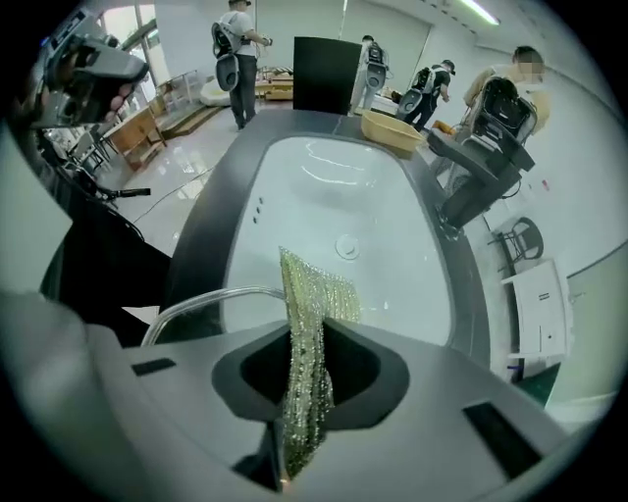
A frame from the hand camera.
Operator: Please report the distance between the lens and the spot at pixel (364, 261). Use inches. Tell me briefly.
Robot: Looks like 13.2 inches.
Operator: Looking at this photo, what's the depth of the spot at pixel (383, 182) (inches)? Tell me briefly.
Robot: About 13.0 inches from the camera.
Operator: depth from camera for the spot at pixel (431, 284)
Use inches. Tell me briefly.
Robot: Its depth is about 7.3 inches.
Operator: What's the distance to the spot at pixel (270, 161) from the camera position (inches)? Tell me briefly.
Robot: 10.2 inches.
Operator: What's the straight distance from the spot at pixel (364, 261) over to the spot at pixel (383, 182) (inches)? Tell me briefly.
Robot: Around 7.9 inches.
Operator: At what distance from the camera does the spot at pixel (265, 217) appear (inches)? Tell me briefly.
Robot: It's 9.9 inches away.
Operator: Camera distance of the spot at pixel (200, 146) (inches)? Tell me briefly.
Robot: It's 58.7 inches away.
